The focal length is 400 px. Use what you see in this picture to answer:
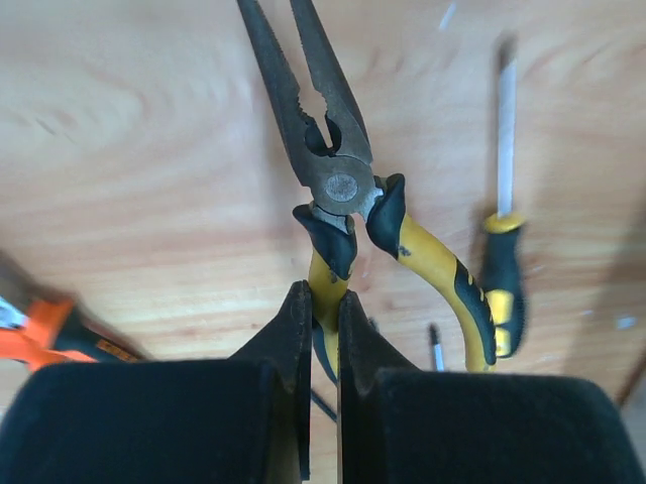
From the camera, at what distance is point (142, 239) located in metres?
0.188

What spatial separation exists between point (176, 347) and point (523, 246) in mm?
200

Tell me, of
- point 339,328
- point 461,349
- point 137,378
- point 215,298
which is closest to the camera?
point 137,378

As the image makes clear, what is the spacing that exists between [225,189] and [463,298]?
0.109 m

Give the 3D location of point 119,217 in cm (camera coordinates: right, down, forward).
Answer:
(-9.7, -1.3, 18.1)

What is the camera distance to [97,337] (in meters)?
0.212

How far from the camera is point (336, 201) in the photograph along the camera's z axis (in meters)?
0.115

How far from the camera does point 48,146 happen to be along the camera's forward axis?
0.161 meters

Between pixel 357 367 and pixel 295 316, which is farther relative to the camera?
pixel 295 316

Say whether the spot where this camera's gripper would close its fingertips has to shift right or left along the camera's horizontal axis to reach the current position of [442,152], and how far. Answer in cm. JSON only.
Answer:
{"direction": "right", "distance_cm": 4.9}

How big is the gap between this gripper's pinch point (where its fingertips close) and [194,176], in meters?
0.079

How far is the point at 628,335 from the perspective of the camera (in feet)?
0.786

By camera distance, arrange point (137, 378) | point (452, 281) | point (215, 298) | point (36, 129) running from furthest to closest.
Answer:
point (215, 298) → point (36, 129) → point (452, 281) → point (137, 378)

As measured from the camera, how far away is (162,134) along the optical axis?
0.160 m

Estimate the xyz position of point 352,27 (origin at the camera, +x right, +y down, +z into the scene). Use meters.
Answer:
(0.008, -0.078, 0.141)

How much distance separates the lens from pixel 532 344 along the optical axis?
9.48 inches

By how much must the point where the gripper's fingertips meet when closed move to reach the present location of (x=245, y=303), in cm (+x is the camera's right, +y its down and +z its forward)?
(-4.4, 1.3, 6.4)

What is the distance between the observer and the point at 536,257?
0.666 ft

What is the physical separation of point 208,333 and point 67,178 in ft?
0.350

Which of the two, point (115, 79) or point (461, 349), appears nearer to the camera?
point (115, 79)

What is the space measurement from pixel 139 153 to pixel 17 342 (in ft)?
0.395

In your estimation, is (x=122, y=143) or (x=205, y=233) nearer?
(x=122, y=143)

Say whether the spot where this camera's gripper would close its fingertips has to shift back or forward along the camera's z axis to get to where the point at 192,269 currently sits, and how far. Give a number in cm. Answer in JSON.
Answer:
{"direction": "forward", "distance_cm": 5.0}

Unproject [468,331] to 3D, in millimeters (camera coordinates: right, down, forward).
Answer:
(50, 31, 140)

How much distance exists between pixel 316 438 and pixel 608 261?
0.191m

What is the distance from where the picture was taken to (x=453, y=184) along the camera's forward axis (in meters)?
0.178

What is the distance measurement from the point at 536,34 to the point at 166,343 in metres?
0.235
